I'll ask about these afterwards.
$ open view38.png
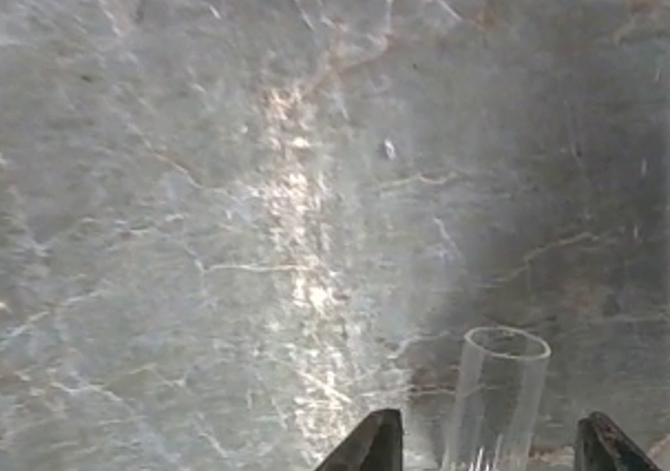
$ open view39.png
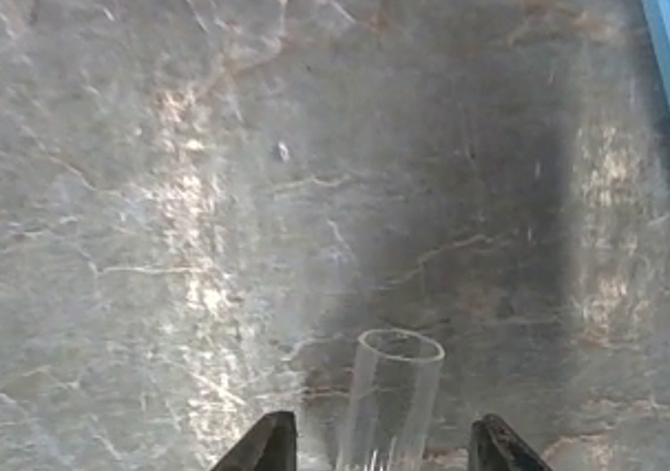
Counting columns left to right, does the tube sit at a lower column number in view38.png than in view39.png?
no
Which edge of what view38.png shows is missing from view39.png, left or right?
left
